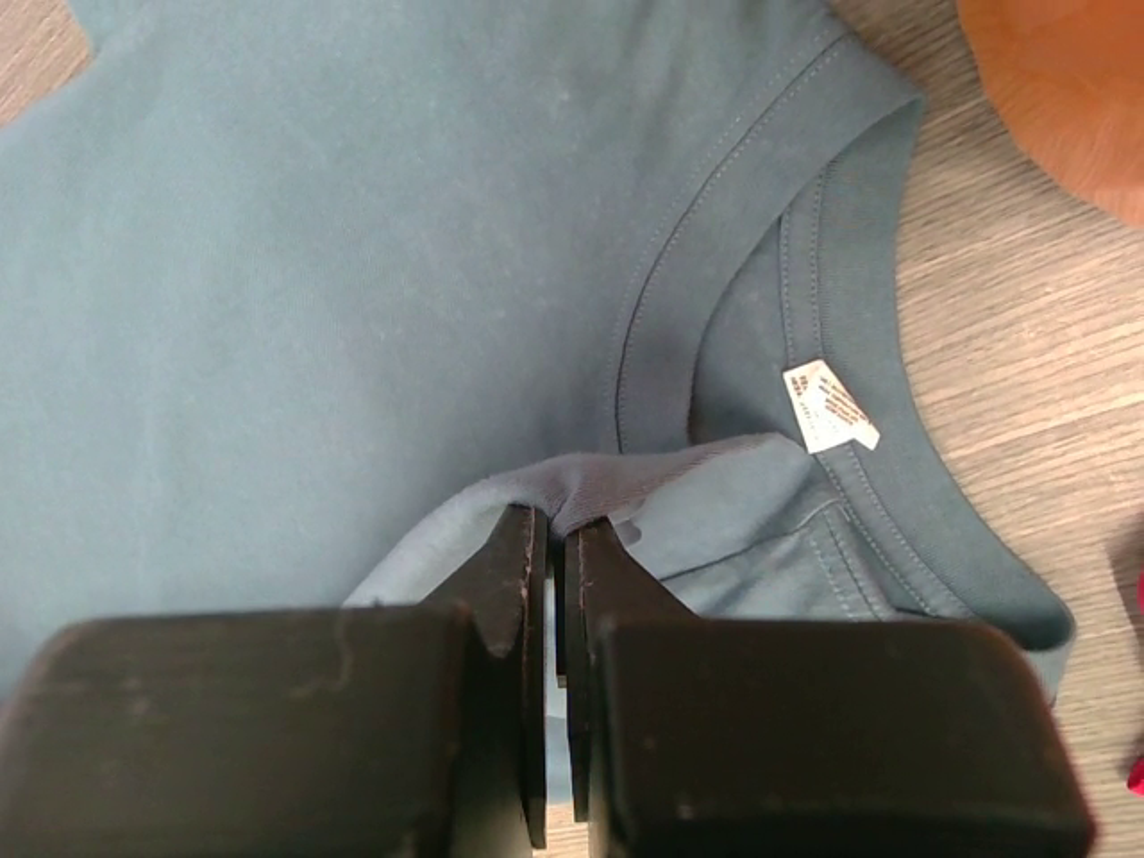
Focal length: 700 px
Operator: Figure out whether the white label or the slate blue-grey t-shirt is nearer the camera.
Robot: The white label.
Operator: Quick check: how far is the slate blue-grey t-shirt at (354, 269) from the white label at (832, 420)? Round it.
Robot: 18 cm.
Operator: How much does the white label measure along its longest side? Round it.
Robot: 3 cm.
